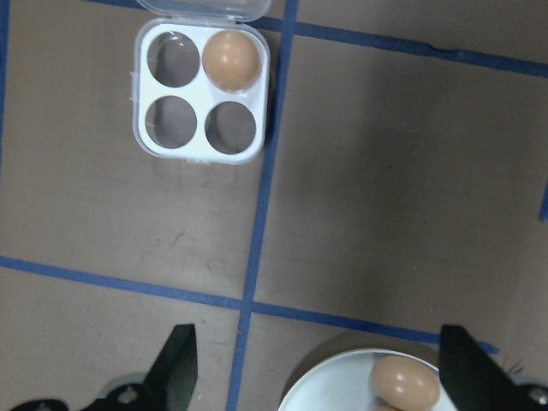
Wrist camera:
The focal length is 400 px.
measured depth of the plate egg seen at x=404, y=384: 12.8 in.
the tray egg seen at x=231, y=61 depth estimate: 10.8 in.
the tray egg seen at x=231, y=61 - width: 1.6 in.
